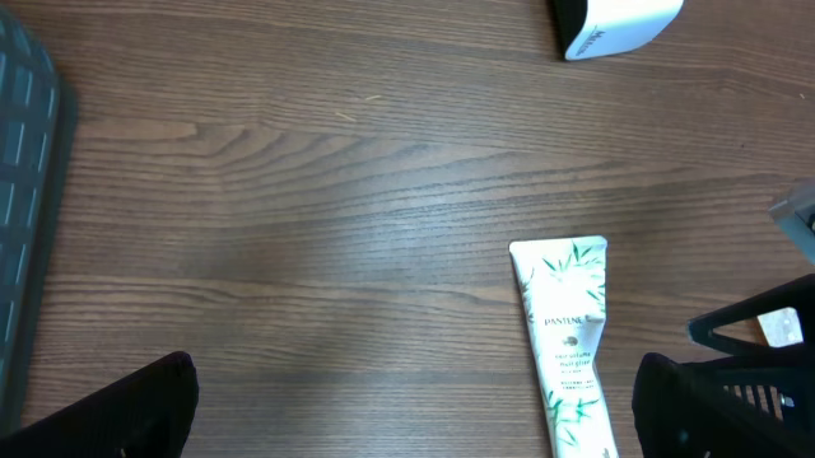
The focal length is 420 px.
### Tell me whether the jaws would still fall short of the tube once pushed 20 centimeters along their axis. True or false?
True

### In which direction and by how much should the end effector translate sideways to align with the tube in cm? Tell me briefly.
13.0 centimeters to the right, approximately.

